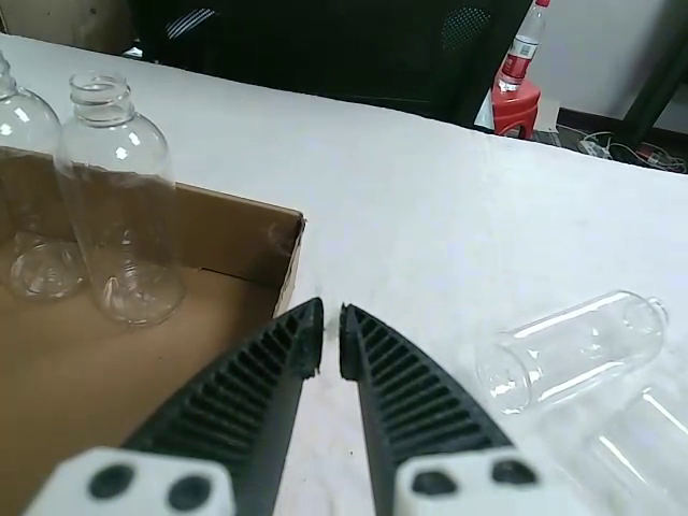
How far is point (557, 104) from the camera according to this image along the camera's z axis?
1.797m

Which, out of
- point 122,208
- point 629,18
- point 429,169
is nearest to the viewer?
point 122,208

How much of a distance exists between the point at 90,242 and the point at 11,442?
0.085 m

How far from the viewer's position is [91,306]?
244 millimetres

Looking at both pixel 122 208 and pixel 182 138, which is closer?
pixel 122 208

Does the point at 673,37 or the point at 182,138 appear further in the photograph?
the point at 673,37

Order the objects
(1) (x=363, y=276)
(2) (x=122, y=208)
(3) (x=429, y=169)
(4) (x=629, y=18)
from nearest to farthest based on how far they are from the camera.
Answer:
(2) (x=122, y=208) → (1) (x=363, y=276) → (3) (x=429, y=169) → (4) (x=629, y=18)

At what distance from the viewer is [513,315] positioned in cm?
29.1

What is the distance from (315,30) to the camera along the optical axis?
52.8 centimetres

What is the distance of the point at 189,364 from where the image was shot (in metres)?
0.230

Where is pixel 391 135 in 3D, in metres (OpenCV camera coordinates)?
(0.034, -0.111, 0.440)

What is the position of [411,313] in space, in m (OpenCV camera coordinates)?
(0.033, 0.032, 0.279)

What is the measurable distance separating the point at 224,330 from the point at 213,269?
1.57 inches

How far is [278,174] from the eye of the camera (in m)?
0.366

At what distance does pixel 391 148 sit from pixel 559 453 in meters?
0.277

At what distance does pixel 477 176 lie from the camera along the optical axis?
0.410 m

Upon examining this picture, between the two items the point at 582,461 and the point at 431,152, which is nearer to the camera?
the point at 582,461

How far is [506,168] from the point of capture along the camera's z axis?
42.9 centimetres

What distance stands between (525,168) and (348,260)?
21.9 cm

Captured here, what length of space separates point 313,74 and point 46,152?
16.70 inches

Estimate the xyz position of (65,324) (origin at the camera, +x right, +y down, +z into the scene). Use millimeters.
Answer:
(-139, 32, 235)

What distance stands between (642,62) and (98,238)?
1944 mm

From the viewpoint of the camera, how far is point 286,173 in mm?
369
